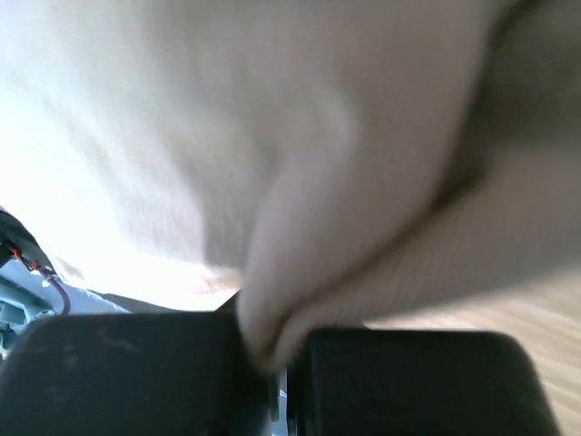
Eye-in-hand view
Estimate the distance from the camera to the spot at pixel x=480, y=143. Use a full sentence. The depth at the spot at pixel x=480, y=143 is 0.090 meters.
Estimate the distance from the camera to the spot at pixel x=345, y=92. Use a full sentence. The depth at the spot at pixel x=345, y=92 is 0.095 meters.
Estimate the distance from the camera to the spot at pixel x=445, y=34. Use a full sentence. The depth at the spot at pixel x=445, y=34 is 0.082 meters.
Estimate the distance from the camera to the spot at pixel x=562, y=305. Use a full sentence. The depth at the spot at pixel x=562, y=305 is 0.119 meters.
